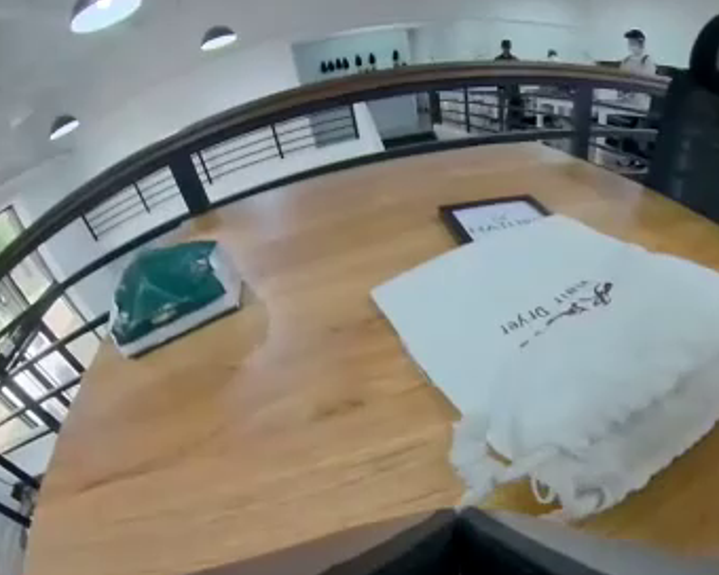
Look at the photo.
The surface at (324, 502) or the surface at (176, 383), farther from camera?
the surface at (176, 383)
please estimate depth for the white drawstring near (495, 464)
[mm]
about 154 millimetres
What is the distance between the camera and the surface at (474, 415)? [mm]
about 184 millimetres
How far away does the surface at (256, 301) sit from the point where this was shot? [mm]
about 404 millimetres
I need the actual distance from the surface at (176, 383) to the white drawstring near (495, 464), not the on-screen one. [mm]
about 318 millimetres
Would you say the surface at (684, 523) or the surface at (195, 220) is farther from the camera?
the surface at (195, 220)
Tell me the distance between the surface at (474, 415) and the surface at (227, 110). [mm]
about 995 millimetres
Tell me how far into the scene the surface at (227, 110) sits, measured from the camera. [mm]
about 869 millimetres
